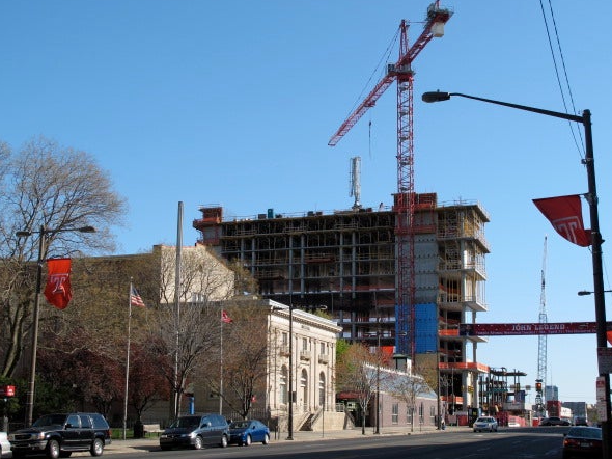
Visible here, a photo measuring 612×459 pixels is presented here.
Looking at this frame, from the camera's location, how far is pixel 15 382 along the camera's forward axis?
5098cm

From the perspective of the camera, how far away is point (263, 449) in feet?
128

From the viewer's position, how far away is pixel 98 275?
52.4m

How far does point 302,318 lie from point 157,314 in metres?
20.6

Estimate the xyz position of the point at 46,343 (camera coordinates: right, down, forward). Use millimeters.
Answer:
(-17732, 7754, 54077)

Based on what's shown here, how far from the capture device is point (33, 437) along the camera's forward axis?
3026cm

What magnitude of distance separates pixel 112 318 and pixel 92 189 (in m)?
8.45

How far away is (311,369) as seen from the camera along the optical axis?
253 ft

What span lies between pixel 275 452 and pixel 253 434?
988 cm

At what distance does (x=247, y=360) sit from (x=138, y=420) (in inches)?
341

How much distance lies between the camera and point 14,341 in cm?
4987

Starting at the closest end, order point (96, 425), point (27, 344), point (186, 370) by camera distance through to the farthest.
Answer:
point (96, 425), point (186, 370), point (27, 344)

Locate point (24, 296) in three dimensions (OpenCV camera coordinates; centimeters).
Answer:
(-1733, 412, 4878)

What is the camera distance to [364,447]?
141 ft

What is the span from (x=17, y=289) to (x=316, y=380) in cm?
3695

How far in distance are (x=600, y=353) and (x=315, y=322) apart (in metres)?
61.6

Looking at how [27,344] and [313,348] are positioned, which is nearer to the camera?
[27,344]

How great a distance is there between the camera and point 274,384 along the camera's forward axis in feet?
222

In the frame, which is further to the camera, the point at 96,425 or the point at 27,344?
the point at 27,344

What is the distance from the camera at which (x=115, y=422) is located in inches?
2631

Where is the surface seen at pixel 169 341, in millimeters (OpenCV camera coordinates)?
(-8280, 6771, 48051)

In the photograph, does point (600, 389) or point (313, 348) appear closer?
point (600, 389)

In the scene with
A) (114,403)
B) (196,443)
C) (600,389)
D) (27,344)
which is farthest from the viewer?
(114,403)
